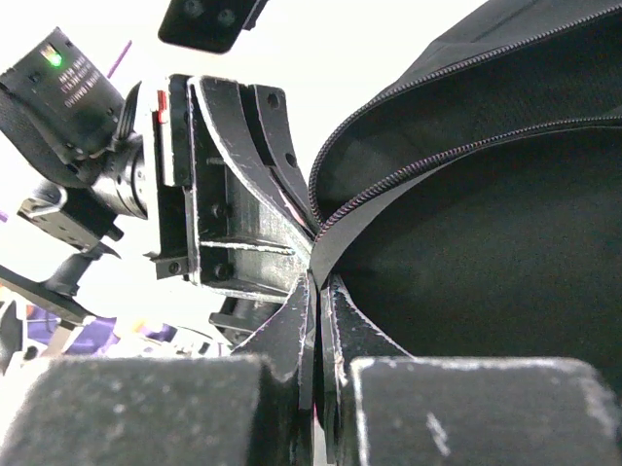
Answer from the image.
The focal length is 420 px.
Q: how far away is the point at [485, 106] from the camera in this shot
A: 17.3cm
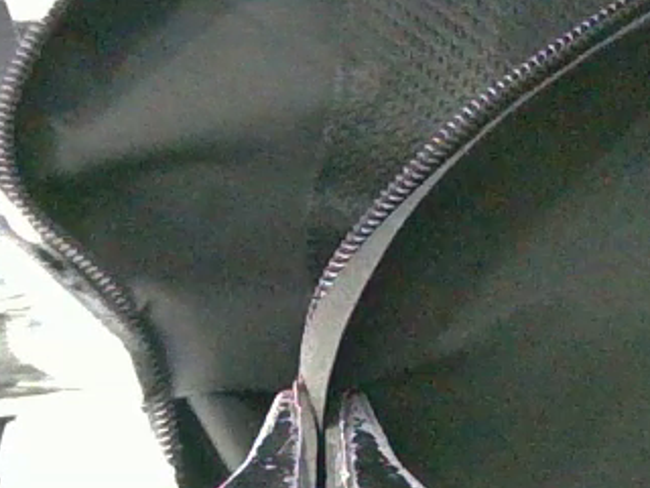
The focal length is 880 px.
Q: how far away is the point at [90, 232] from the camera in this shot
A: 17.9cm
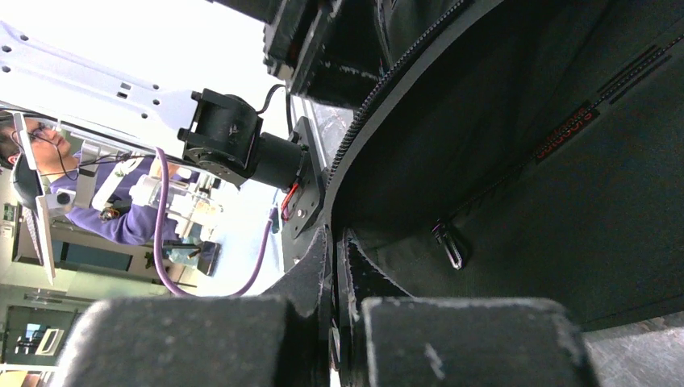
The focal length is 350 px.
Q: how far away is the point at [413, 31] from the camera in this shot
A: 27.4cm
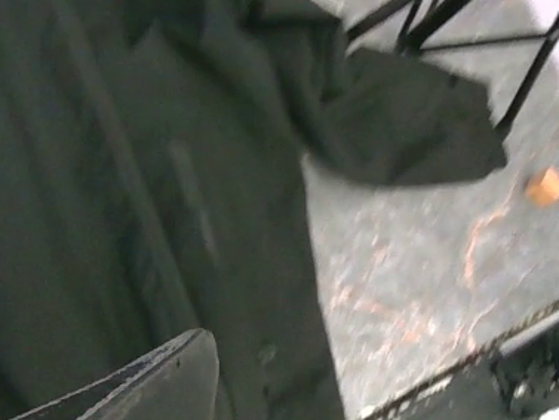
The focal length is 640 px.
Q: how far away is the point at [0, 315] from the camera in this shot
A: 38.7cm
